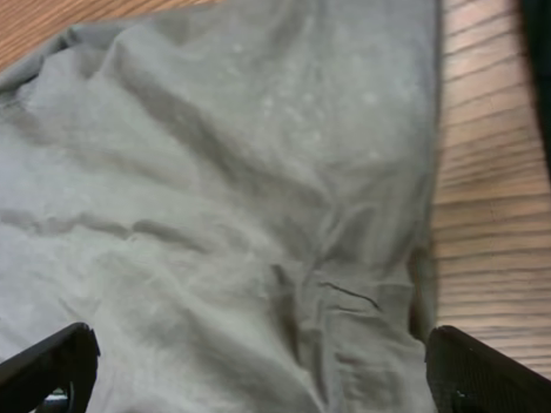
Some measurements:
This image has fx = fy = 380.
Between the spot at pixel (x=116, y=303) and the spot at pixel (x=306, y=117), the one lying at greater depth is the spot at pixel (x=116, y=303).
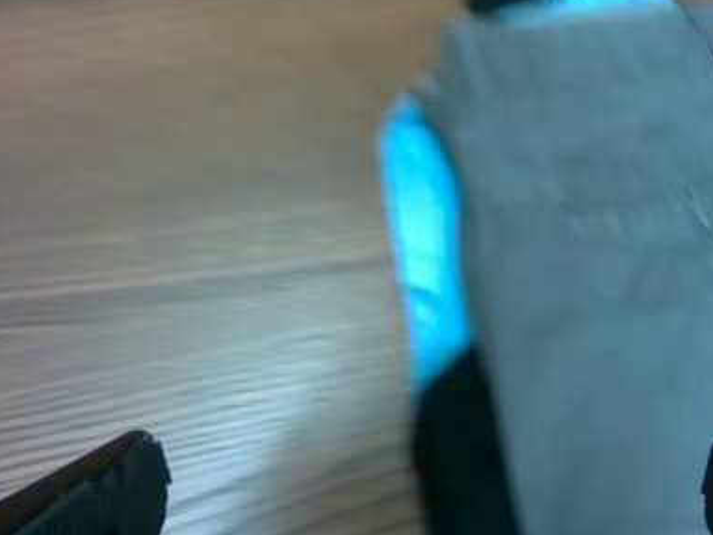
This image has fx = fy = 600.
Between the spot at pixel (x=41, y=99) and the spot at pixel (x=272, y=513), the one lying at greater depth is the spot at pixel (x=41, y=99).
